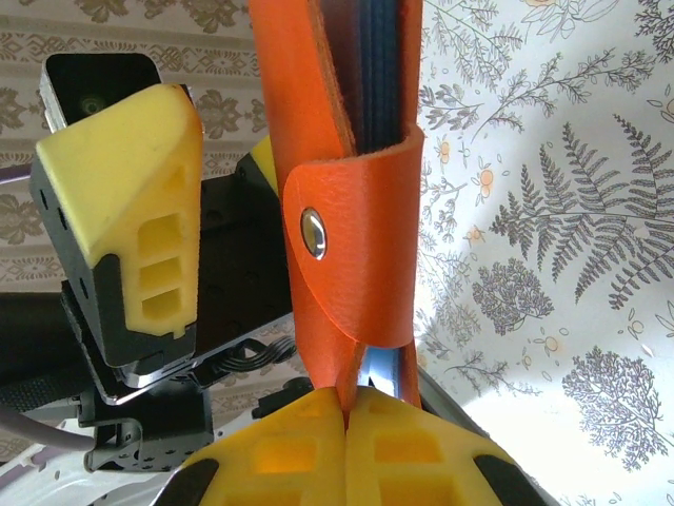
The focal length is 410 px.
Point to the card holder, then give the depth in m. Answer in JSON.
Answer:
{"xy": [348, 211], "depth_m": 0.069}

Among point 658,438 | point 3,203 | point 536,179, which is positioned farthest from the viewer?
point 3,203

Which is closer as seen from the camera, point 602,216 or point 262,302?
point 262,302

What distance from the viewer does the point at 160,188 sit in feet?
0.280

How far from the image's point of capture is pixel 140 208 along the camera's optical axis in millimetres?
85

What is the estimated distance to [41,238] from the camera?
56.2 centimetres

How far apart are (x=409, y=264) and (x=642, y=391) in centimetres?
20.4

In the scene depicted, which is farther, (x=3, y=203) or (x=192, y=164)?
(x=3, y=203)

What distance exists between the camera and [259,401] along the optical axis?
0.394 meters

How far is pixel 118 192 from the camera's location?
0.084 meters

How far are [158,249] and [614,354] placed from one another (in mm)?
232

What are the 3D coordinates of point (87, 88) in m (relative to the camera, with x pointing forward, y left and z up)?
(0.158, 0.098, 0.064)

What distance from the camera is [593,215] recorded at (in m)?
0.222

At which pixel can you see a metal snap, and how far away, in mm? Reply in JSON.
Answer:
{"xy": [313, 233], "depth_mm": 79}

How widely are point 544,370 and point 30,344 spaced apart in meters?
0.283

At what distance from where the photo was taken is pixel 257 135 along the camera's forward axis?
0.622 meters

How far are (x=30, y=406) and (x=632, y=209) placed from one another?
11.81 inches

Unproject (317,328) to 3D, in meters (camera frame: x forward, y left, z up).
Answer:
(0.103, 0.006, -0.019)

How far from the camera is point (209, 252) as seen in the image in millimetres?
157
